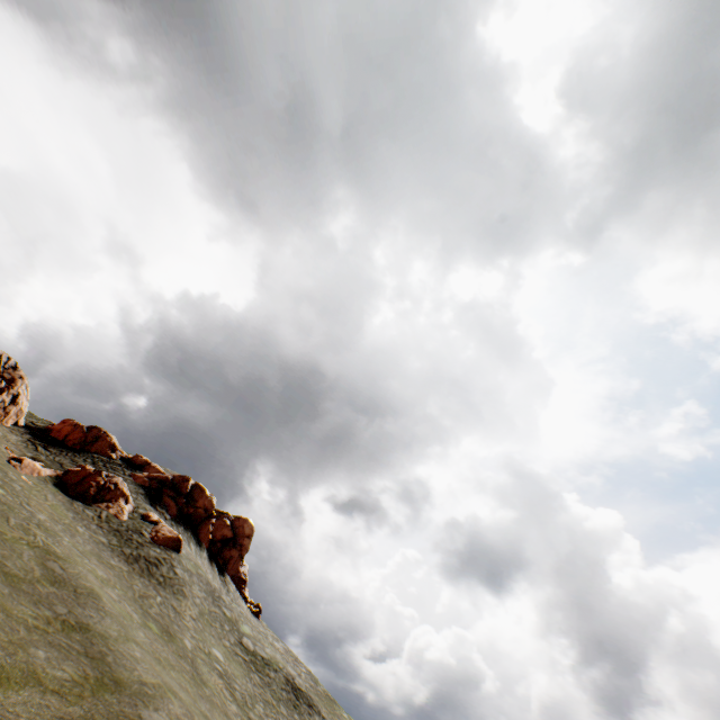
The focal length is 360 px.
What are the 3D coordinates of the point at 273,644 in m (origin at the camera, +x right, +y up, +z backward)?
(-9.61, -31.74, -40.22)

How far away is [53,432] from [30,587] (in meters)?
35.7

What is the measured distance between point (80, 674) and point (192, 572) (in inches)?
855

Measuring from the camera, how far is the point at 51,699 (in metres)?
9.48

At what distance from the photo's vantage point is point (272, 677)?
26625 mm

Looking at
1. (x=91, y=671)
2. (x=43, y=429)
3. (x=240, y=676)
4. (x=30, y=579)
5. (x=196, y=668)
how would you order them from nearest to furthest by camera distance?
(x=91, y=671)
(x=30, y=579)
(x=196, y=668)
(x=240, y=676)
(x=43, y=429)

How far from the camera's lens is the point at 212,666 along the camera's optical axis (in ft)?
69.8

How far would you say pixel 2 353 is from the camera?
3550 centimetres

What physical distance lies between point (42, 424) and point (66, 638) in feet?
139

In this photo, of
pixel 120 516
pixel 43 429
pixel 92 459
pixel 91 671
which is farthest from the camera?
pixel 43 429

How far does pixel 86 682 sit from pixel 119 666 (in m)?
2.05

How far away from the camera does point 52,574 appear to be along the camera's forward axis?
15.6m

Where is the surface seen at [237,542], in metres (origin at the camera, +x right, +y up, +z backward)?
(-16.79, -25.15, -49.53)

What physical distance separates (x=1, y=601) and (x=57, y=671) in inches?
130

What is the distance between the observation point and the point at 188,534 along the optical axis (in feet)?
126

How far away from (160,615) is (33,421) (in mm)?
35942

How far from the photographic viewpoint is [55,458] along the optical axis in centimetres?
3531

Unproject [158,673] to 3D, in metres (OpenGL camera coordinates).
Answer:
(-7.87, -12.20, -14.02)

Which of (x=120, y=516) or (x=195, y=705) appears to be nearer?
(x=195, y=705)

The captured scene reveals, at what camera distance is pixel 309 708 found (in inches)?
1047

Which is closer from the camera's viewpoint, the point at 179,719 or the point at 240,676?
the point at 179,719

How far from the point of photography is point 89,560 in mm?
20656
